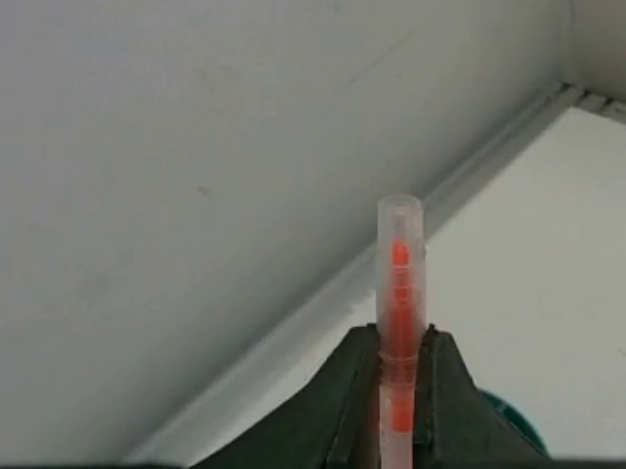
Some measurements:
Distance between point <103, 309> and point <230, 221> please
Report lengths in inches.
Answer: 4.7
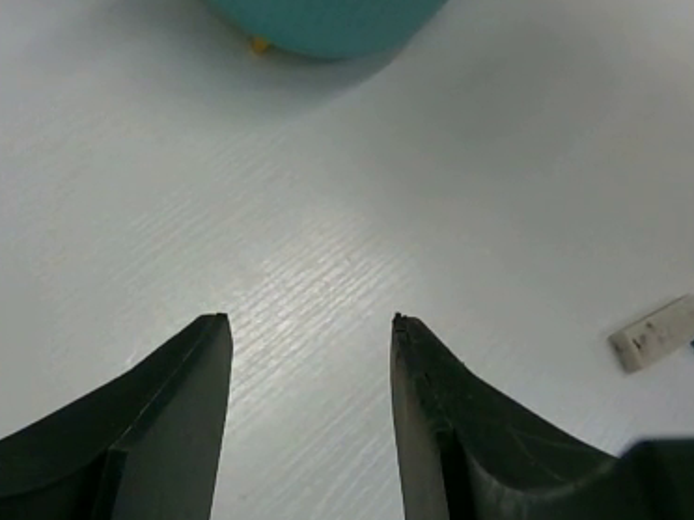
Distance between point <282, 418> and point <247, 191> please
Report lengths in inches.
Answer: 3.9
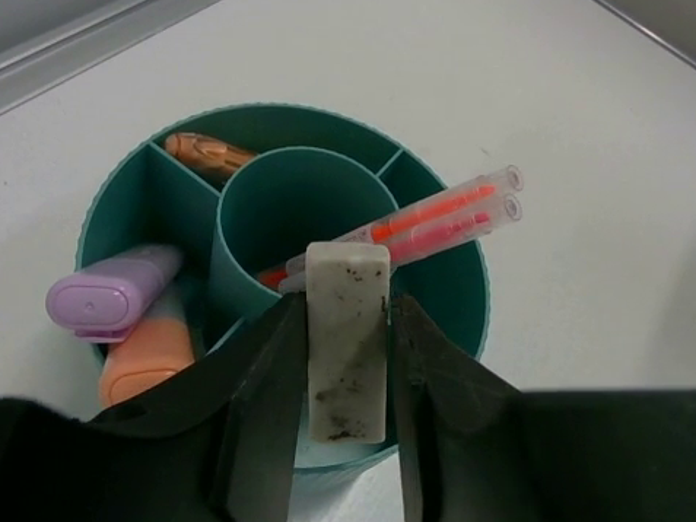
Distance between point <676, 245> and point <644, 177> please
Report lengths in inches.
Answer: 2.4
